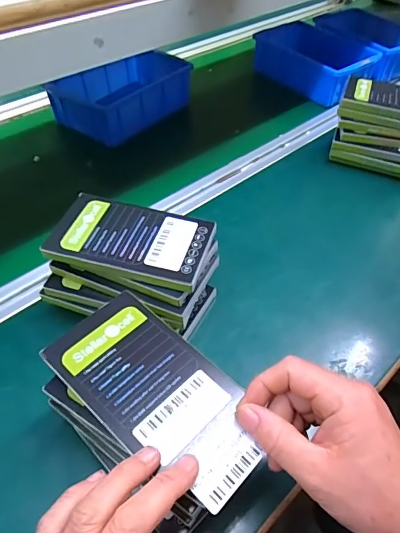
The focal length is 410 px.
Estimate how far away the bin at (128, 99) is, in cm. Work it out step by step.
Endpoints: (53, 113), (192, 69)
True span ≈ 22.6 cm
Apparent span = √((192 - 53)² + (113 - 69)²) = 146 px
Depth = focal length × true span / apparent span = 410 × 22.6 / 146 = 63.5 cm
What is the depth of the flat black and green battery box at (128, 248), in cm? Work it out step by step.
Endpoints: (54, 227), (204, 260)
True span ≈ 13.4 cm
Apparent span = √((204 - 54)² + (260 - 227)²) = 154 px
Depth = focal length × true span / apparent span = 410 × 13.4 / 154 = 35.7 cm
